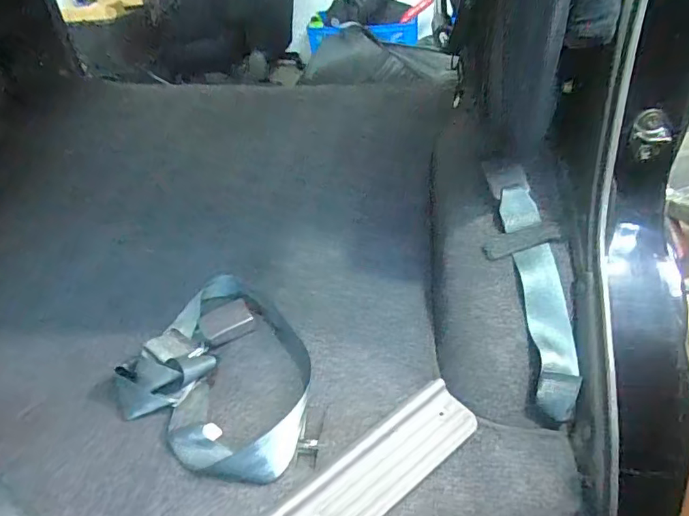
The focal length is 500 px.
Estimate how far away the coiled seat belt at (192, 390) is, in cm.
65.6
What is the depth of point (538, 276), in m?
0.601
